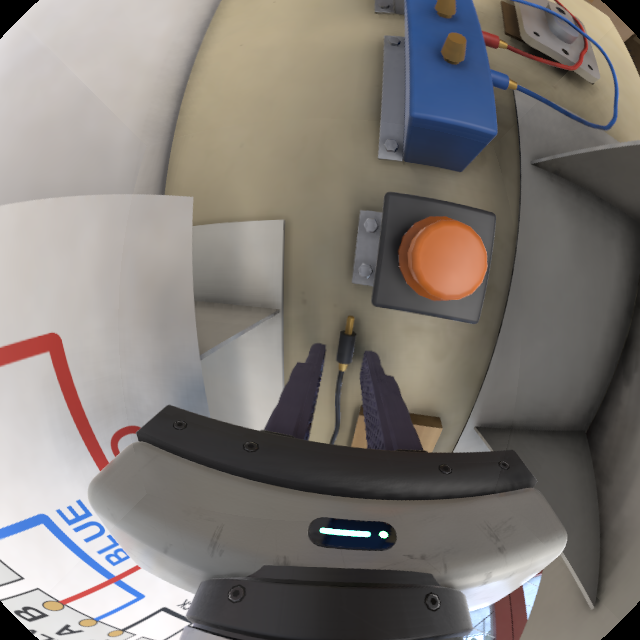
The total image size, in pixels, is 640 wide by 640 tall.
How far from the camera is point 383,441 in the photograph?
93 mm

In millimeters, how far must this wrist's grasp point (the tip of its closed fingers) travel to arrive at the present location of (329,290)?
60

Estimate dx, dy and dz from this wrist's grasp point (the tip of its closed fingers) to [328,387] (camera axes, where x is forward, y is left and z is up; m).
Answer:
(0.034, 0.011, -0.031)

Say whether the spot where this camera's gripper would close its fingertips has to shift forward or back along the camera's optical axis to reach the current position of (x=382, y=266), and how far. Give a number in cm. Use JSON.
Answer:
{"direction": "back", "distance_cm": 8.3}

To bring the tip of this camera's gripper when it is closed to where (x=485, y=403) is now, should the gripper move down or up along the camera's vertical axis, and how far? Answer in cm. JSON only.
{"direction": "down", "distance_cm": 4.6}

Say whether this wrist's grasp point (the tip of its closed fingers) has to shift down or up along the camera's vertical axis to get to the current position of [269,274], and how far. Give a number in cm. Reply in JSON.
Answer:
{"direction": "up", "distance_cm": 7.3}

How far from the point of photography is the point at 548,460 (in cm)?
14.5

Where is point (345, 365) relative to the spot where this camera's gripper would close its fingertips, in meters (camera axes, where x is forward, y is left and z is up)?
(0.012, -0.003, -0.006)

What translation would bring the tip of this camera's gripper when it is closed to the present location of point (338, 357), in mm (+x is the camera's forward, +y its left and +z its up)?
(10, 3, 2)

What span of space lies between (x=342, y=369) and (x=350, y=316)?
1.87 inches

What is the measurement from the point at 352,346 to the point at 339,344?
1.1cm

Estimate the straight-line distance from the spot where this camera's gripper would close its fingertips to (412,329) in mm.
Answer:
64

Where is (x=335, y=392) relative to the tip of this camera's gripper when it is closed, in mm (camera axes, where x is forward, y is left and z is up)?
(26, 4, -34)

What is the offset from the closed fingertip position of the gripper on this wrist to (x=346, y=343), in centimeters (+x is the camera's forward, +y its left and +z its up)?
(0.3, -0.3, 1.4)

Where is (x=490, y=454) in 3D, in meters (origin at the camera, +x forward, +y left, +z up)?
(0.067, -0.060, -0.047)

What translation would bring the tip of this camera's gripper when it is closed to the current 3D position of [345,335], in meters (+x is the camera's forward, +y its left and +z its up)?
(0.002, -0.002, 0.021)

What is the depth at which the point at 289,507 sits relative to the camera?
0.152 feet

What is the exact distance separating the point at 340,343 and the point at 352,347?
0.01m

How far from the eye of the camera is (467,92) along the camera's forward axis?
0.08 metres

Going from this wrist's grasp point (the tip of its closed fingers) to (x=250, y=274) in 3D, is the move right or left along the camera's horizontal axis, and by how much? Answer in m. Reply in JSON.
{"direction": "left", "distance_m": 0.082}
